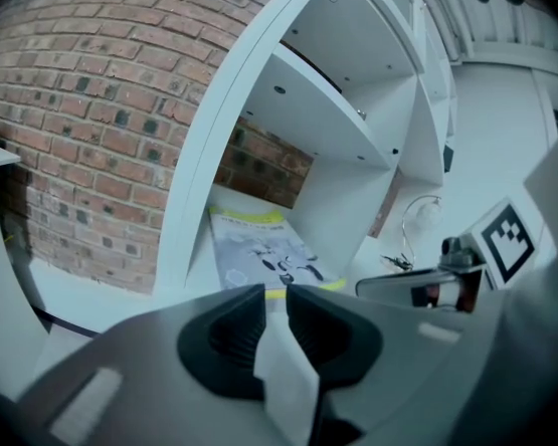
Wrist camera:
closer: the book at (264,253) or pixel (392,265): the book at (264,253)
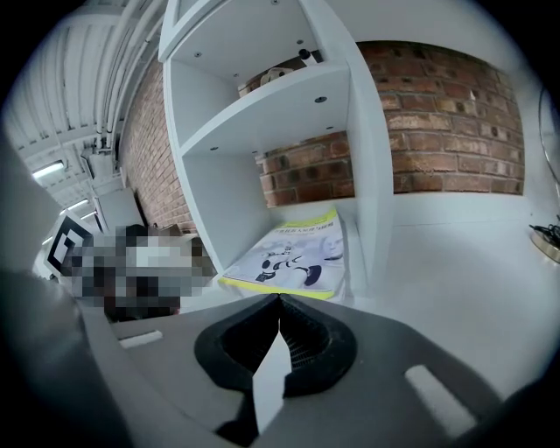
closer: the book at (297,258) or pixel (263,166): the book at (297,258)
